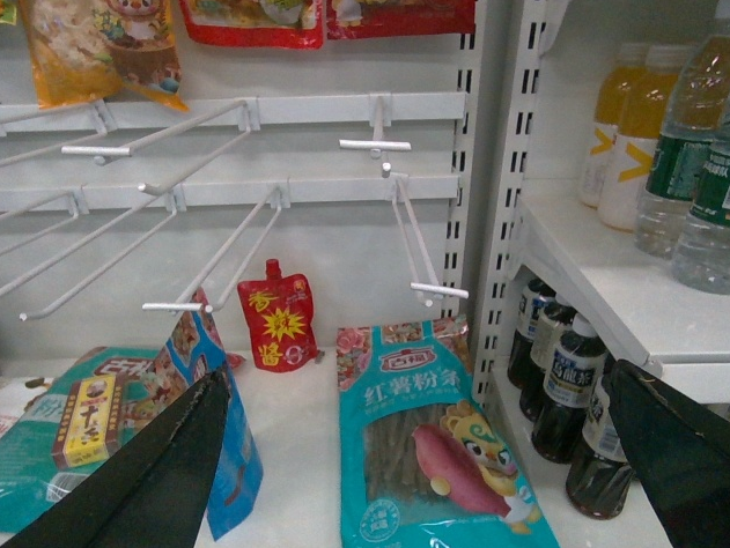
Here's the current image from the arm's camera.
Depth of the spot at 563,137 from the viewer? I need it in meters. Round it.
0.59 m

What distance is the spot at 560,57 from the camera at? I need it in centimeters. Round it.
54 cm

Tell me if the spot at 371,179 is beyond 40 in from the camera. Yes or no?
no

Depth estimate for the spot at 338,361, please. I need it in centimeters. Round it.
67 cm

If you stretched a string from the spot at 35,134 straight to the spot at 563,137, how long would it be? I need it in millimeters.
645 mm

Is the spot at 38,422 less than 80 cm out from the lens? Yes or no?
yes

